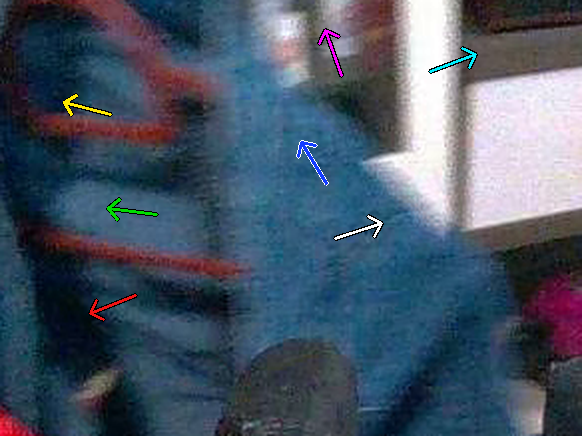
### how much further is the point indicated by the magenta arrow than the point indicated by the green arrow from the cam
~61.5 centimetres.

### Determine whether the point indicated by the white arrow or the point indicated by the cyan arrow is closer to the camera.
The point indicated by the white arrow.

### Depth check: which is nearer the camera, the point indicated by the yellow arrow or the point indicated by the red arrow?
The point indicated by the yellow arrow.

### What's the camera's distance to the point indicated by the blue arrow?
~27.9 centimetres.

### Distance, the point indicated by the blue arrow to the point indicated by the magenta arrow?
~72.2 centimetres.

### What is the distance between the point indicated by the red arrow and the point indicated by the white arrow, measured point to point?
~18.0 centimetres.

